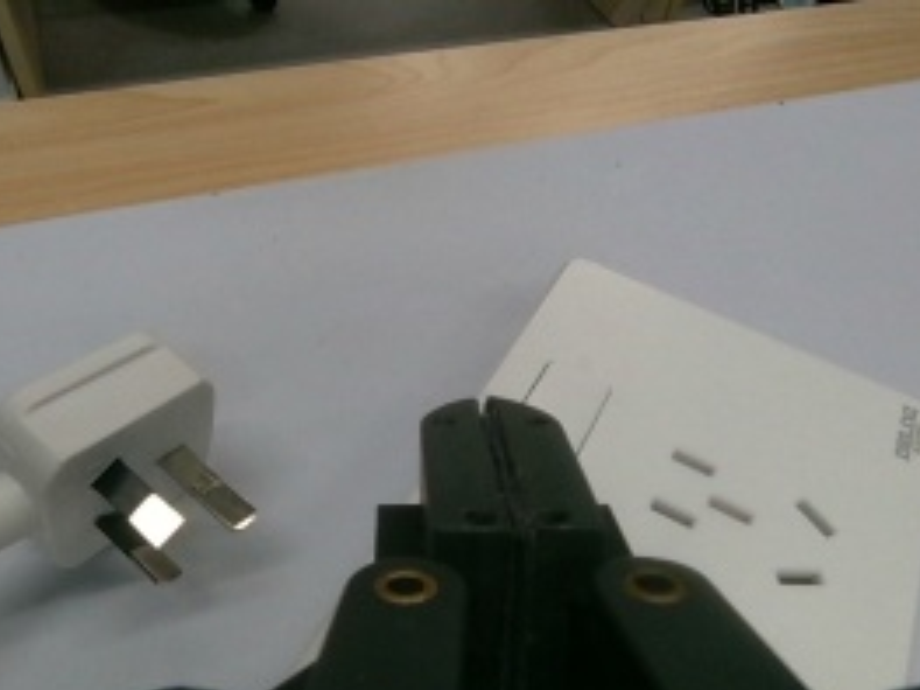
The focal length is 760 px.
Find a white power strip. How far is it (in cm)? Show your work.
Position in the image: (757, 460)
Endpoints: (549, 296), (918, 586)
Span in pixels = √((918 - 549)² + (586 - 296)²) = 469 px
Actual span ≈ 8.7 cm
Distance = focal length · actual span / span in pixels = 760 · 8.7 / 469 = 14.1 cm
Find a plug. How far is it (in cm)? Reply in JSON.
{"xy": [99, 432], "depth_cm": 12.4}
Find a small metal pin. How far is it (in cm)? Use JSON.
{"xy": [201, 481], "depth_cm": 14.1}
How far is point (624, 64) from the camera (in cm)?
31.6
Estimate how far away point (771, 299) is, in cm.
20.7
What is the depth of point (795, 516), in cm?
13.7
